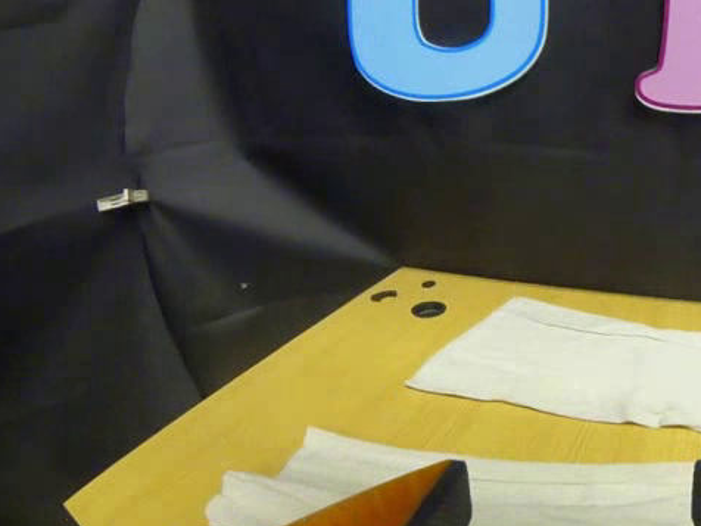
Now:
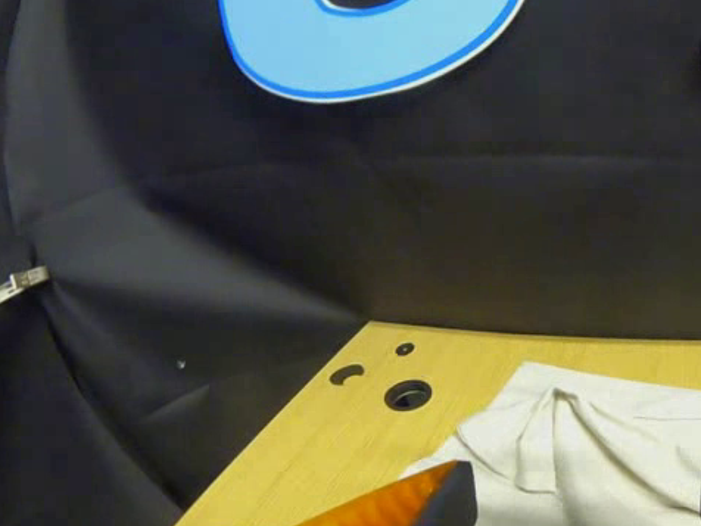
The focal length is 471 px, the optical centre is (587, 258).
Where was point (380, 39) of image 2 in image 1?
[454, 65]
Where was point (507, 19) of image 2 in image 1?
[530, 64]
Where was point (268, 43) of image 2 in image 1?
[383, 58]
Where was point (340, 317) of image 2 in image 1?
[381, 260]
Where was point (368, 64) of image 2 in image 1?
[445, 80]
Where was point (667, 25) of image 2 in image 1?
[618, 75]
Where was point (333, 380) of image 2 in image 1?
[372, 297]
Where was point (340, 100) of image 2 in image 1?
[425, 101]
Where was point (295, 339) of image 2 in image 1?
[341, 272]
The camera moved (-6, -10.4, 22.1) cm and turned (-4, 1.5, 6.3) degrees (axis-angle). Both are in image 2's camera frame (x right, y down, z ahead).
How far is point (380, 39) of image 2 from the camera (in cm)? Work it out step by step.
Match in image 1: (454, 65)
Lens distortion: too large to triangulate
Depth ≈ 29.8 cm
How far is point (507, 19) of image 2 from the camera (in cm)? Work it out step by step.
Match in image 1: (530, 64)
Lens distortion: too large to triangulate
Depth ≈ 28.6 cm
